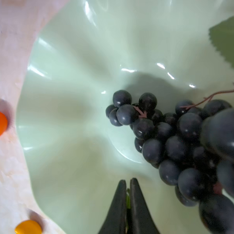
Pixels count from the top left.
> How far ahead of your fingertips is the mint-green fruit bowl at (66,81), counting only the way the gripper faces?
3.1 in more.
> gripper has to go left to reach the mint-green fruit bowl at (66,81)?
yes
